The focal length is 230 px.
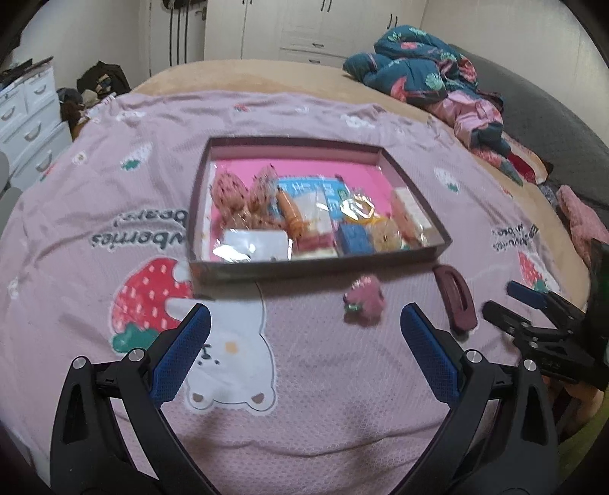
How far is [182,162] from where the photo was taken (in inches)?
11.93

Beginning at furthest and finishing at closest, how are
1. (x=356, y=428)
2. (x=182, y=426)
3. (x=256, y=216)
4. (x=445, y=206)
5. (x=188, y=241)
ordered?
(x=445, y=206), (x=256, y=216), (x=188, y=241), (x=356, y=428), (x=182, y=426)

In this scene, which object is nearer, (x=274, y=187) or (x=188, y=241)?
(x=188, y=241)

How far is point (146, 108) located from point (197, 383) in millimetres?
621

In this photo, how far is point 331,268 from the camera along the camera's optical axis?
0.731 feet

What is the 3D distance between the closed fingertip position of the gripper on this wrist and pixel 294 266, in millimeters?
77

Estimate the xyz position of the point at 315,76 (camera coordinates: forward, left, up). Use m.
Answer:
(0.965, -0.059, 0.839)

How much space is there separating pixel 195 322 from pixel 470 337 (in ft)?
0.907

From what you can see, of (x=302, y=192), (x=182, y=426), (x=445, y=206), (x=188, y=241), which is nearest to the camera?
(x=182, y=426)

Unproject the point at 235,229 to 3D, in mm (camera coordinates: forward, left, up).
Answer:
(224, 68, 13)

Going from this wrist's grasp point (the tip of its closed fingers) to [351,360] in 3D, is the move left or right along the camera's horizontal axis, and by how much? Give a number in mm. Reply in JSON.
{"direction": "right", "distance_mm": 41}

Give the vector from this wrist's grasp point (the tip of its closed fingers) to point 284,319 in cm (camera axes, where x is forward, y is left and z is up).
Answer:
(6.8, 1.7, -3.3)

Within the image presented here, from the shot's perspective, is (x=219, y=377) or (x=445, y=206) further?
(x=445, y=206)

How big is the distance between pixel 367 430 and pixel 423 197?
0.303 m

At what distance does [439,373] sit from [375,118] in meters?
0.642

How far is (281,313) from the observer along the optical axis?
0.201 meters

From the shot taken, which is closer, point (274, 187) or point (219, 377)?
point (219, 377)

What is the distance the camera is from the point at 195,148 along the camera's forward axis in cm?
33.1

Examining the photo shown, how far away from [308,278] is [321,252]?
37mm

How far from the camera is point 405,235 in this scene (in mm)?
292

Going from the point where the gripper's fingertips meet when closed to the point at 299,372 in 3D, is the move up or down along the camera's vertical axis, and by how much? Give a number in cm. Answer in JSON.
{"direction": "down", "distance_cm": 7.0}

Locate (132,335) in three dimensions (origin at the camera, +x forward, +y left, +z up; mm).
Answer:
(151, 148, -80)

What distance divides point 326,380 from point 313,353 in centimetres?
2.7

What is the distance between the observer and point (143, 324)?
162mm

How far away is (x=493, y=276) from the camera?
0.887 feet

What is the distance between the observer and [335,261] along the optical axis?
0.698 feet

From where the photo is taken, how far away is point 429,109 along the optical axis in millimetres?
911
